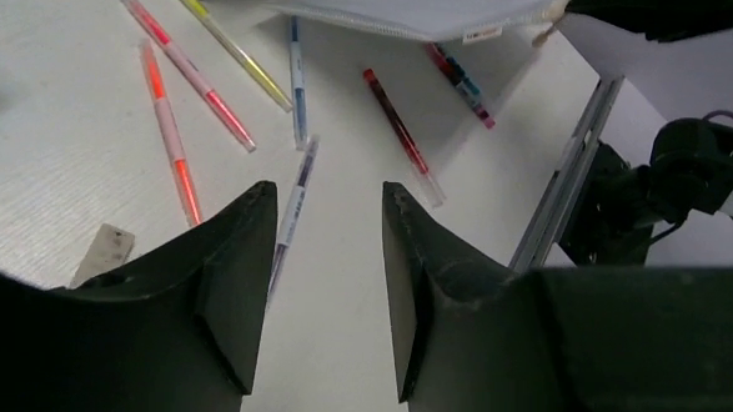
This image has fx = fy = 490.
If this photo were rotated a quarter turn clockwise, which part would the orange pen @ (x=186, y=191) end up in, top or bottom?
=> Top.
If the orange pen @ (x=186, y=191) were slid left in the camera's view with the gripper held still, would the two get closer?
=> No.
Suppose the photo is turned upside down. Does the blue pen @ (x=297, y=76) end up nearer the bottom than the red pen @ (x=431, y=187)?
=> Yes.
If the blue pen @ (x=297, y=76) were turned to face the red pen @ (x=431, y=187), would it be facing to the left or right in the photo?
=> Right.
From the camera's view, would pushing the blue pen @ (x=297, y=76) on its left side make it slide toward the red pen @ (x=431, y=187)?
=> Yes.
